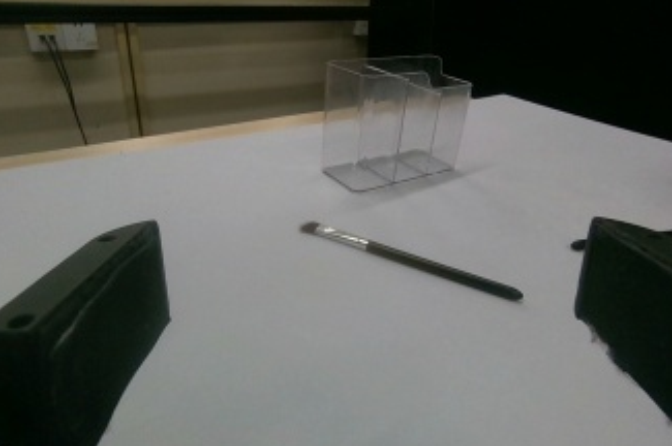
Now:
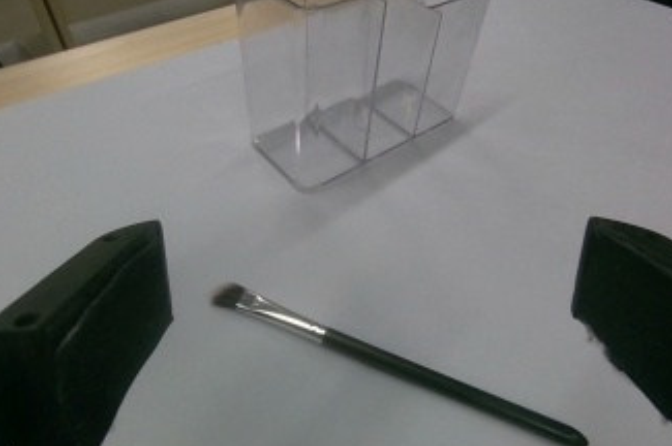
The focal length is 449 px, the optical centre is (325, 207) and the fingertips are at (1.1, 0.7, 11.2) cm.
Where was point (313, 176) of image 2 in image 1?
[361, 185]
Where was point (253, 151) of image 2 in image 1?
[321, 174]
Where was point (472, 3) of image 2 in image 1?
[460, 90]
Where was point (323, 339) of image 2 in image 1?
[366, 247]
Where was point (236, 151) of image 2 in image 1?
[309, 174]
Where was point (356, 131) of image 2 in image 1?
[388, 169]
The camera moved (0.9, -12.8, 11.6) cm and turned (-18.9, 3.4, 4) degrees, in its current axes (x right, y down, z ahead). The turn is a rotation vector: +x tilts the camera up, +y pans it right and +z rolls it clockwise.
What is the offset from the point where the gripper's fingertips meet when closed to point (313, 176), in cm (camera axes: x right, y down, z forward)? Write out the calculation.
In image 1: (361, 185)
Lens distortion: small
With the camera's turn undone = (361, 185) rotated by (18.9, -3.4, -4) degrees = (329, 27)
Shift in y = 27 - 176 = -149 px
Pixels from centre = 27 - 207 = -180 px
Depth = (focal length × move down - pixels from centre × move ahead) / shift = (449 × (-12.8) - (-180) × 11.6) / (-149) = (-5747.2 - (-2088)) / (-149) = -3659.2 / (-149) = 24.6 cm
Right of the camera = (x - centre x) × depth / focal length = (313 - 325) × 24.6 / 449 = -0.7 cm
Down from the camera = (y - centre y) × depth / focal length = (176 - 207) × 24.6 / 449 = -1.7 cm
From the fingertips = (right, down, depth) - fingertips = (-0.7, -1.7, 24.6) - (1.1, 0.7, 11.2) = (-1.8, -2.4, 13.4) cm
Between the fingers? no
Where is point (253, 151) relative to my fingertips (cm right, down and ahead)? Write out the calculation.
In image 1: (321, 174)
Lens distortion: small
With the camera's turn undone = (321, 174) rotated by (18.9, -3.4, -4) degrees = (285, 17)
Shift in y = 17 - 151 = -134 px
Pixels from centre = 17 - 207 = -190 px
Depth = (focal length × move down - pixels from centre × move ahead) / shift = (449 × (-12.8) - (-190) × 11.6) / (-134) = (-5747.2 - (-2204)) / (-134) = -3543.2 / (-134) = 26.4 cm
Right of the camera = (x - centre x) × depth / focal length = (253 - 325) × 26.4 / 449 = -4.2 cm
Down from the camera = (y - centre y) × depth / focal length = (151 - 207) × 26.4 / 449 = -3.3 cm
From the fingertips = (right, down, depth) - fingertips = (-4.2, -3.3, 26.4) - (1.1, 0.7, 11.2) = (-5.3, -4.0, 15.2) cm
Between the fingers? no
